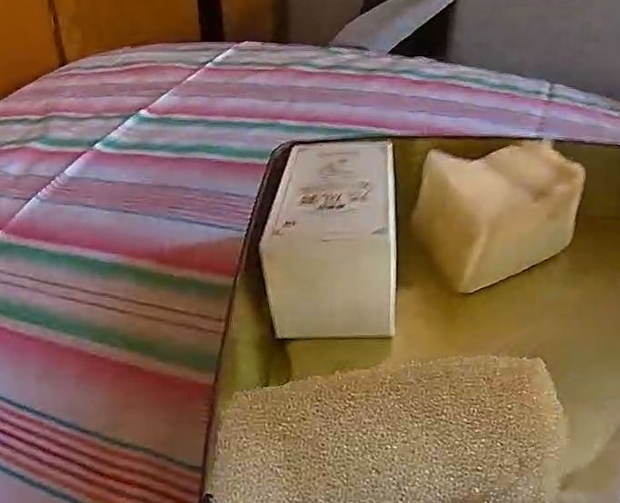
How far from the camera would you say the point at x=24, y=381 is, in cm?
That's 23.4 centimeters.
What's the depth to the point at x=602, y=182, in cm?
Around 28.9 centimeters.
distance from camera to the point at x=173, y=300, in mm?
About 271 millimeters.
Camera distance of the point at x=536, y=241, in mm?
Roughly 257 millimeters from the viewpoint.
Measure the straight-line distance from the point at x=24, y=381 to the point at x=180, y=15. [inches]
They're about 37.6 inches apart.
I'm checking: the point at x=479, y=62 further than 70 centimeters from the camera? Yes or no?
Yes
